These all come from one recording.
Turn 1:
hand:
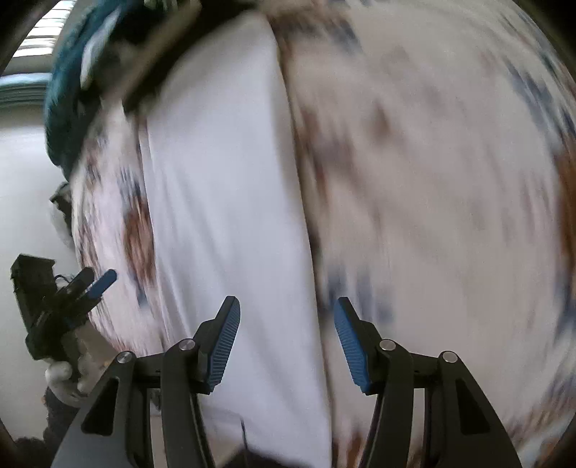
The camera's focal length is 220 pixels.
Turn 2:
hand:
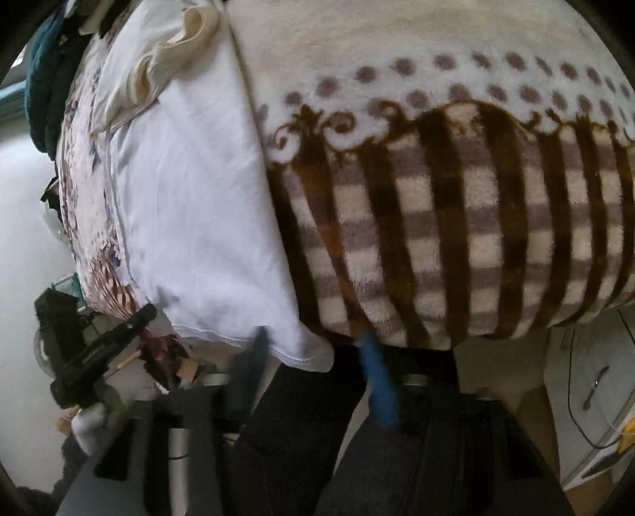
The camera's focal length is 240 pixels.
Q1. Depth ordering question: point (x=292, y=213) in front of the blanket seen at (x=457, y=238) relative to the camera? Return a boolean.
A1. False

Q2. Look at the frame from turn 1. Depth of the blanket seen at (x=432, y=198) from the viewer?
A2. The blanket seen at (x=432, y=198) sits about 0.109 m away.

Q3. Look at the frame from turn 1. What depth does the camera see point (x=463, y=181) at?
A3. Looks like 0.098 m.

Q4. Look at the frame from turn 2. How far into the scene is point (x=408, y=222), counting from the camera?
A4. Somewhere near 0.173 m.

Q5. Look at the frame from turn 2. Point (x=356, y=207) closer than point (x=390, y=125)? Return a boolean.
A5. False

